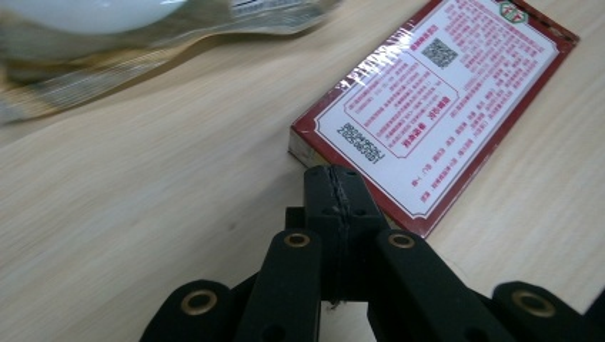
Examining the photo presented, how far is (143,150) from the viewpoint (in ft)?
0.42

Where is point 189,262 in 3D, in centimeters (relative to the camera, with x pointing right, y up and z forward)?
(-4.2, -3.4, 11.5)

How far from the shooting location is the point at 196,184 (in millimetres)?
124

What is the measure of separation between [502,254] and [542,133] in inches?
2.56

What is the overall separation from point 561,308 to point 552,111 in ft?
0.45

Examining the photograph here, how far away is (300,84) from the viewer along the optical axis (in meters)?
0.14

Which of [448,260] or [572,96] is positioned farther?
[572,96]

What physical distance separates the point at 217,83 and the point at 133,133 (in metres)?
0.04

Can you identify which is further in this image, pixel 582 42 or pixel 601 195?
pixel 582 42

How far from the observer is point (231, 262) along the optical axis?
0.381ft

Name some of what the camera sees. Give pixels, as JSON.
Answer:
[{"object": "half-cropped red box", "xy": [435, 107]}]

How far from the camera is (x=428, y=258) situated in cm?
6.4

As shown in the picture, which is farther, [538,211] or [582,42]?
[582,42]

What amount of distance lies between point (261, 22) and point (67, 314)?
138 mm

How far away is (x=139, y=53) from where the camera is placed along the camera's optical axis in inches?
5.23

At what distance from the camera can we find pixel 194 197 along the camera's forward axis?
0.402ft

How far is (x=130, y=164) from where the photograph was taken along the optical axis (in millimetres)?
124

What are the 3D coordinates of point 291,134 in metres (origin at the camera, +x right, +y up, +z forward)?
(-0.004, 0.015, 0.128)
